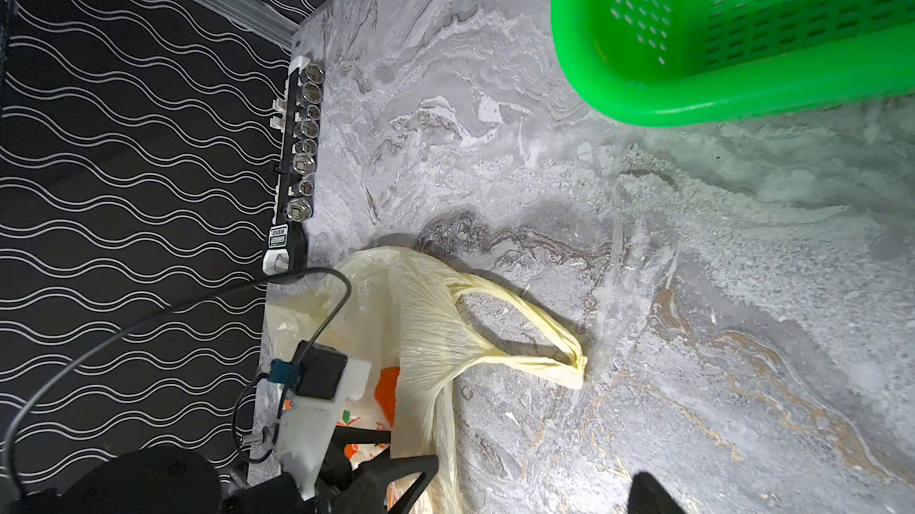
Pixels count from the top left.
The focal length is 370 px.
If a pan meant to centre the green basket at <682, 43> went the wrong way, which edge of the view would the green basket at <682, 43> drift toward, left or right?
right
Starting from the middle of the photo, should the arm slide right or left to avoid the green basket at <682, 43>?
left
